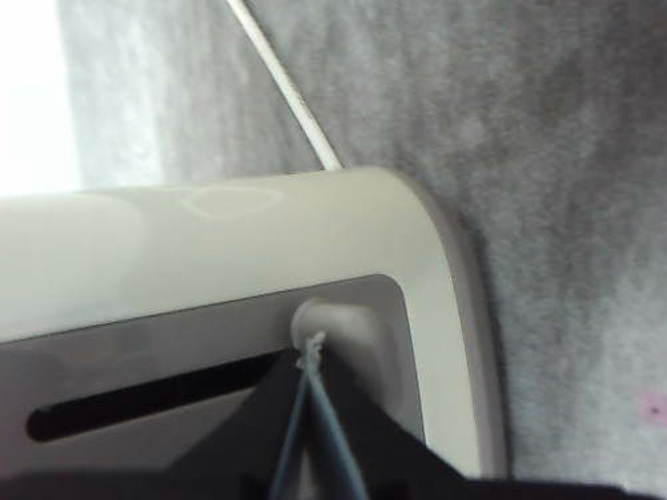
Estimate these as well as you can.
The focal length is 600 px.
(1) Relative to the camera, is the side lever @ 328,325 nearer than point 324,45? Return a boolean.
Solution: True
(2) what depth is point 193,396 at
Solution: 14.2 cm.
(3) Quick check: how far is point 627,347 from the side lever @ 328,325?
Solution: 8.1 cm.
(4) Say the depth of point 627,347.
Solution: 16.4 cm.
